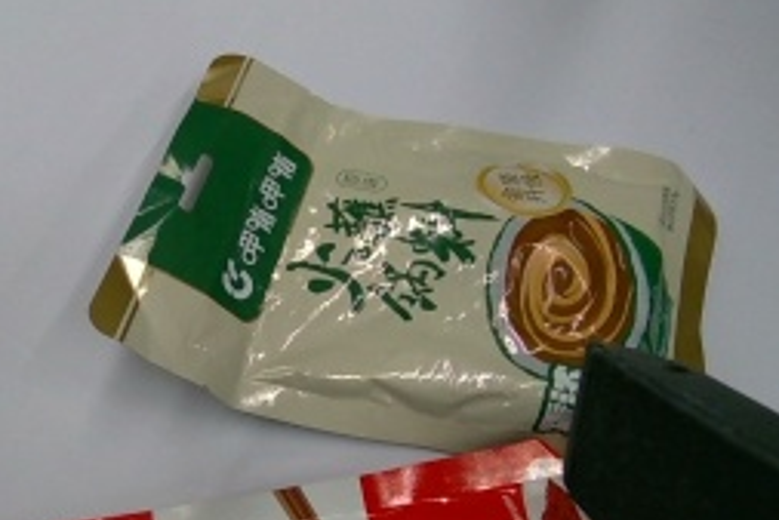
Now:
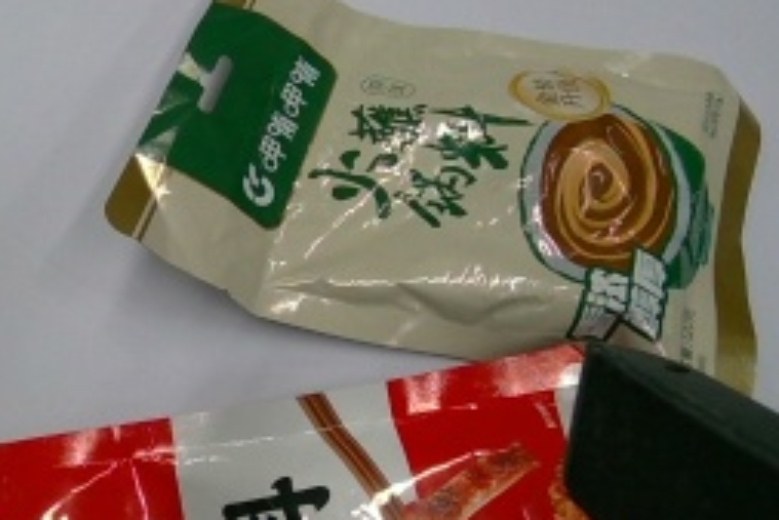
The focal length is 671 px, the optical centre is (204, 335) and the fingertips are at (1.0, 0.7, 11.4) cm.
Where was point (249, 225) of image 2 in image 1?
[228, 319]
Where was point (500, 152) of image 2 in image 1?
[468, 246]
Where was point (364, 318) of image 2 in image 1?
[339, 411]
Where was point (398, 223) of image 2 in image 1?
[372, 316]
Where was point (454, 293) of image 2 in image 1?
[424, 388]
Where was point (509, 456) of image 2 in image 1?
out of view
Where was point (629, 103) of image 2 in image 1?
[590, 198]
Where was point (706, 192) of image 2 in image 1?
[664, 285]
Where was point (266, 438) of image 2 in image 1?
out of view
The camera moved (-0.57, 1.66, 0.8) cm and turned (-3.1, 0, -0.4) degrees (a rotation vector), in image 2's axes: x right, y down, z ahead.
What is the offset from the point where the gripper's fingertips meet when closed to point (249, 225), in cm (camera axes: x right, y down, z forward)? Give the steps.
In image 1: (228, 319)
Lens distortion: small
With the camera's turn undone = (228, 319) rotated by (3.1, 0, 0.4) degrees = (228, 283)
Parallax in y = 283 - 225 = 58 px
Pixels from centre = 283 - 335 = -52 px
Depth = (focal length × move down - pixels from centre × move ahead) / parallax = (671 × 1.66 - (-52) × 0.8) / 58 = (1113.86 - (-41.6)) / 58 = 1155.46 / 58 = 19.9 cm
Right of the camera = (x - centre x) × depth / focal length = (249 - 204) × 19.9 / 671 = 1.3 cm
Down from the camera = (y - centre y) × depth / focal length = (225 - 335) × 19.9 / 671 = -3.3 cm
Offset = (right, down, depth) - fingertips = (1.3, -3.3, 19.9) - (1.0, 0.7, 11.4) = (0.3, -4.0, 8.5) cm
If I closed now, would that point be between the fingertips? no
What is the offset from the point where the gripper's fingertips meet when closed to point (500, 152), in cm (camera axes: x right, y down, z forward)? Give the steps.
In image 1: (468, 246)
Lens distortion: small
With the camera's turn undone = (468, 246) rotated by (3.1, 0, 0.4) degrees = (471, 211)
Parallax in y = 211 - 152 = 59 px
Pixels from centre = 211 - 335 = -124 px
Depth = (focal length × move down - pixels from centre × move ahead) / parallax = (671 × 1.66 - (-124) × 0.8) / 59 = (1113.86 - (-99.2)) / 59 = 1213.06 / 59 = 20.6 cm
Right of the camera = (x - centre x) × depth / focal length = (500 - 204) × 20.6 / 671 = 9.1 cm
Down from the camera = (y - centre y) × depth / focal length = (152 - 335) × 20.6 / 671 = -5.6 cm
Offset = (right, down, depth) - fingertips = (9.1, -5.6, 20.6) - (1.0, 0.7, 11.4) = (8.1, -6.3, 9.2) cm
If I closed now, would that point be between the fingertips? no
